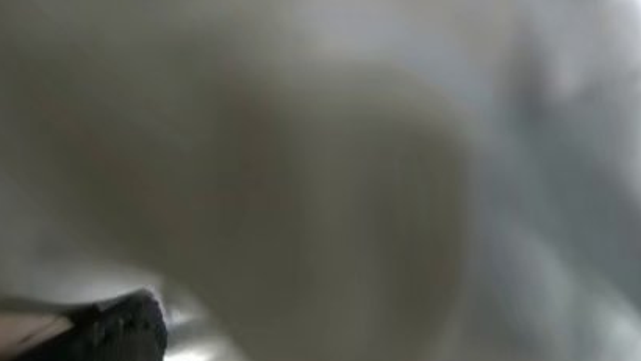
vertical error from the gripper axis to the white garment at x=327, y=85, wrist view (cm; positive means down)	-3.4
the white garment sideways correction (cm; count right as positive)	-1.5
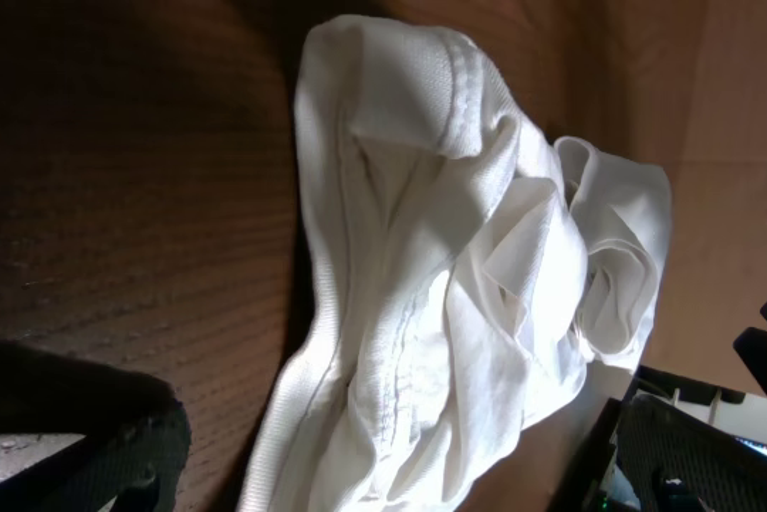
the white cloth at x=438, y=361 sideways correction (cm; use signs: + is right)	1.1
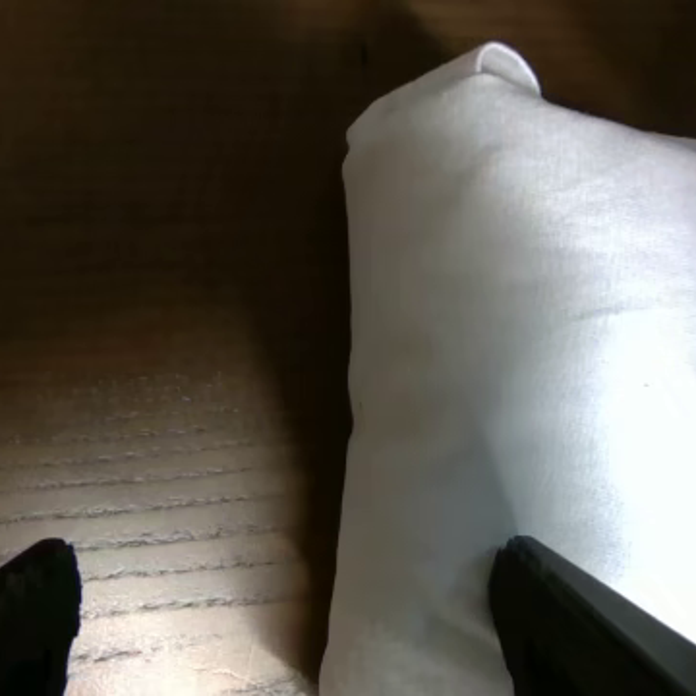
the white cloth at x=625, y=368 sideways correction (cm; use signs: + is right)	6.0
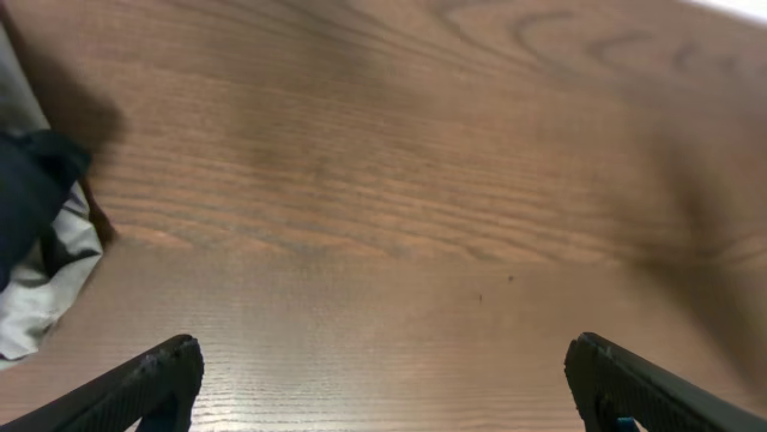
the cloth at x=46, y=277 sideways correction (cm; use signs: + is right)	-21.2
